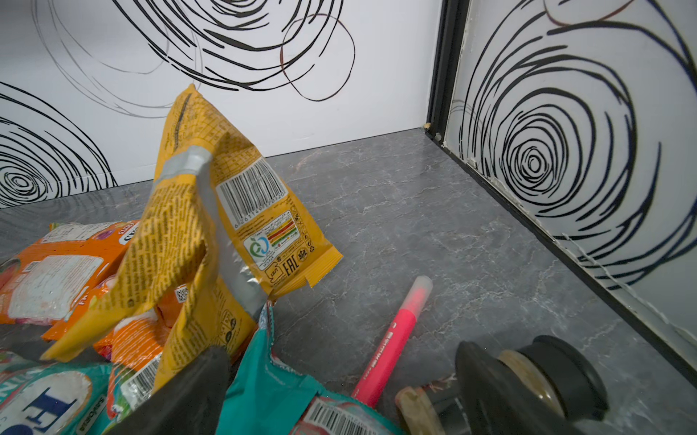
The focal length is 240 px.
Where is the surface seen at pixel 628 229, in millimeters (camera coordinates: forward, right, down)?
(224, 265, 12)

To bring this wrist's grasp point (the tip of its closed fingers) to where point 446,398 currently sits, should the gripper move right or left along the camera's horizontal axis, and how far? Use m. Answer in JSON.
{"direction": "right", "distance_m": 0.060}

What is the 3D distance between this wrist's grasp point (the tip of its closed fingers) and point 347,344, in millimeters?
107

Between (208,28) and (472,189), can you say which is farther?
(208,28)

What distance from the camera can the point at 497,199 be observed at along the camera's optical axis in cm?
30.2

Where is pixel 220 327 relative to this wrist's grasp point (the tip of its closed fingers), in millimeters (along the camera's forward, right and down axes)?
(46, -68, 10)

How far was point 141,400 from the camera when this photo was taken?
0.143 meters

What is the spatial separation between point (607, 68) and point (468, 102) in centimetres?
19.9

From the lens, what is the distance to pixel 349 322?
8.02 inches

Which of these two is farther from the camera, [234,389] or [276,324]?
[276,324]

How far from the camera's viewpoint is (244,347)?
0.160 meters

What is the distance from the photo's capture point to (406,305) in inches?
7.71

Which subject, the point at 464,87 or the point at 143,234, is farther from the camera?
the point at 464,87

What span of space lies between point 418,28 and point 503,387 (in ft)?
1.551

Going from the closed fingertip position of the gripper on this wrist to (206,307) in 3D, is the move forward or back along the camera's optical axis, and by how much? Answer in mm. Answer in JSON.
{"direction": "forward", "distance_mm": 27}

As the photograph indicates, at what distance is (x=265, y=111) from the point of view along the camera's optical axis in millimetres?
430

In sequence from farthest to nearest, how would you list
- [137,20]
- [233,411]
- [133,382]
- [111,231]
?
[137,20]
[111,231]
[133,382]
[233,411]

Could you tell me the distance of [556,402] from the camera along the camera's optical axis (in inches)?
5.16

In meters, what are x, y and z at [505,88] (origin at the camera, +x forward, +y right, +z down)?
(0.330, 0.224, -0.163)

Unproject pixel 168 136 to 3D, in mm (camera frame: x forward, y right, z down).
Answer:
(127, -90, -39)

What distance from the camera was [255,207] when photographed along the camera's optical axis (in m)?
0.154

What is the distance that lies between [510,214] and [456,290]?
0.399 feet

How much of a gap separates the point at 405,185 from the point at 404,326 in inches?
7.60

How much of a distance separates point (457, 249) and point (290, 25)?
380 mm

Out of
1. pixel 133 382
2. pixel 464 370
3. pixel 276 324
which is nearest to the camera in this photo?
pixel 464 370

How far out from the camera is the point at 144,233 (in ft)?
0.304

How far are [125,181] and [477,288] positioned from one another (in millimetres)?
591
